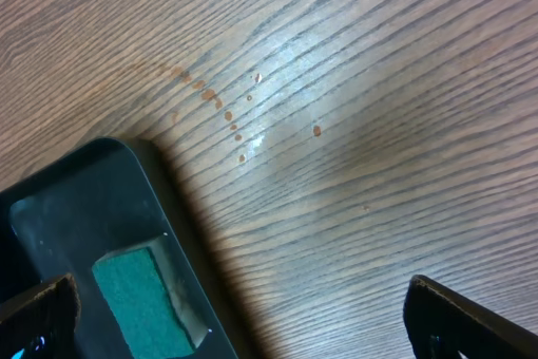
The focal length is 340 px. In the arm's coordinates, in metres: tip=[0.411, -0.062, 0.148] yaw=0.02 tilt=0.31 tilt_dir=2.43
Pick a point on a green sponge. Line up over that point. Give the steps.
Green sponge: at (127, 274)
Spot straight below the gripper: (291, 170)
Gap right in the picture ≈ -0.118 m
Gap up in the picture ≈ -0.082 m
Picture right, in the arm's axes = (cos(yaw), sin(yaw)) = (cos(0.02), sin(0.02)) = (1.000, 0.020)
Picture up, in the arm's axes = (-sin(yaw), cos(yaw)) = (-0.020, 1.000)
Move = gap right × picture right + gap up × picture up = -0.118 × (1.000, 0.020) + (-0.082) × (-0.020, 1.000) = (-0.116, -0.084) m
Target = tip + move = (0.411, -0.062) + (-0.116, -0.084) = (0.295, -0.146) m
Length of the move = √((-0.116)² + (-0.084)²) = 0.143 m
Lined up already (within 0.02 m)? 0.143 ≥ 0.02, so no
